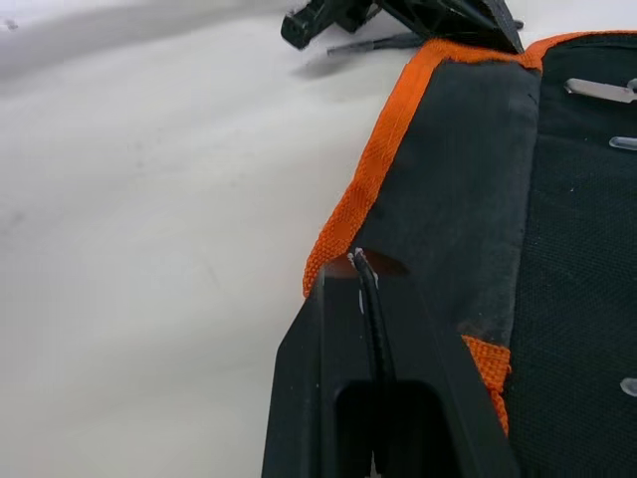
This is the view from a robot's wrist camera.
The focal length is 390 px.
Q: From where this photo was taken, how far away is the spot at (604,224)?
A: 11.8 cm.
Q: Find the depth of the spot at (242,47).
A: 20.7 cm.
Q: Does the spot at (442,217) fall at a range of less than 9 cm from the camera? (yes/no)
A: No.
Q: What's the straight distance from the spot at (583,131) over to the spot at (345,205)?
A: 9.8 cm.
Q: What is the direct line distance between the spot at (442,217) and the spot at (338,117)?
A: 6.8 cm.
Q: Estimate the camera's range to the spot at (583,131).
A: 14.4 cm.
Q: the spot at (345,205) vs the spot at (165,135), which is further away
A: The spot at (165,135).
